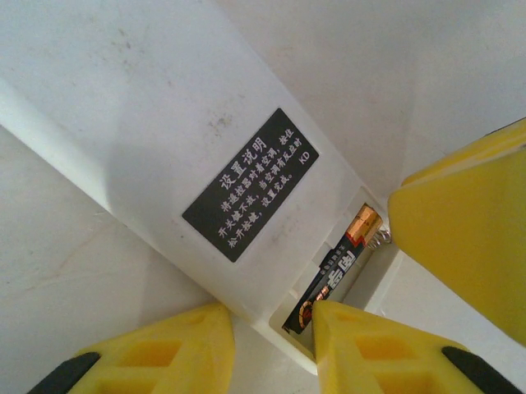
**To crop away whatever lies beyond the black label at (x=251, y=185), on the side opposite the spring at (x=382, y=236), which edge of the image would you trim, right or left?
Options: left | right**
left

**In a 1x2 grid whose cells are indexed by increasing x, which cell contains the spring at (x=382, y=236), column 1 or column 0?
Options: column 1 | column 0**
column 1

